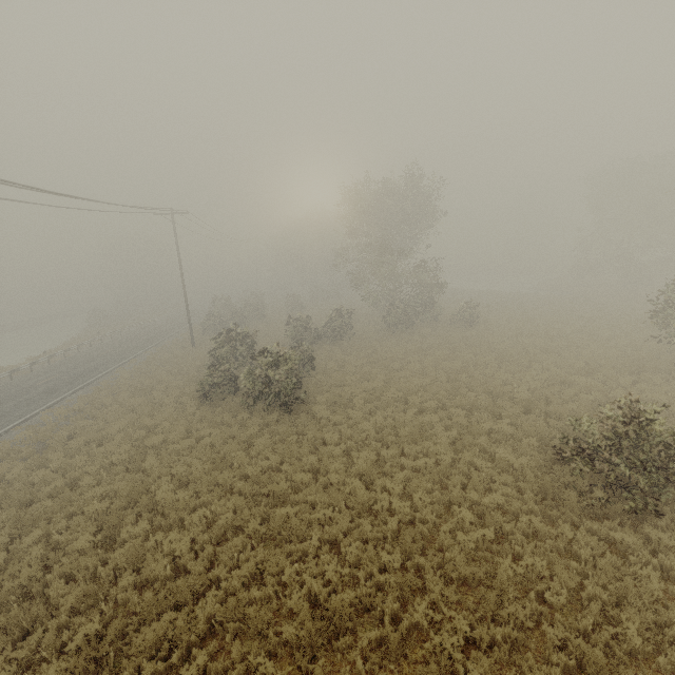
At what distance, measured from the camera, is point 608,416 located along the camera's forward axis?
8.71 meters

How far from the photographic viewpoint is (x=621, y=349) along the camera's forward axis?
66.3 ft

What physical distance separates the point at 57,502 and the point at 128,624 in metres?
6.16

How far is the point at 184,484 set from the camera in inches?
465

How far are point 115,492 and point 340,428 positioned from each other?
8.43 metres

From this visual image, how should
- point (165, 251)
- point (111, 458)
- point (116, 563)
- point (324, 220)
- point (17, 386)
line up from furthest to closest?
point (165, 251), point (324, 220), point (17, 386), point (111, 458), point (116, 563)

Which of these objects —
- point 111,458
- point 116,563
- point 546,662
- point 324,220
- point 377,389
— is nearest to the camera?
point 546,662

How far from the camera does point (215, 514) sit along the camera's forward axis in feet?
33.4

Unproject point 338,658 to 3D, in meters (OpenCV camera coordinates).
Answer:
(0.01, 5.97, 6.28)

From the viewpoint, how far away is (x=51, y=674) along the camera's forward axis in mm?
6062

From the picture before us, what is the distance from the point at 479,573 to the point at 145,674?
6627 millimetres

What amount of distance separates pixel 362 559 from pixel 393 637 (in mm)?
1873

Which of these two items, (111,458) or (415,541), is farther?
(111,458)

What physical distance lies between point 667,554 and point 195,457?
14.2 metres

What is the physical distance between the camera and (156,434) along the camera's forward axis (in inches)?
618

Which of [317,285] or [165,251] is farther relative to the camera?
[165,251]

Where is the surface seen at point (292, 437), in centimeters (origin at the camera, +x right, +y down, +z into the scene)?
(-177, 394, 1334)

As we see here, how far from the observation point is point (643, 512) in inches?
335

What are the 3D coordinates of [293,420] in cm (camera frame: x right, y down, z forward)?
(-199, 376, 1534)

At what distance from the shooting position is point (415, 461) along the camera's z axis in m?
11.1

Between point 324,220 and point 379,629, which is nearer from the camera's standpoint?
point 379,629

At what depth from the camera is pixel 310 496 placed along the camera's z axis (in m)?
10.3
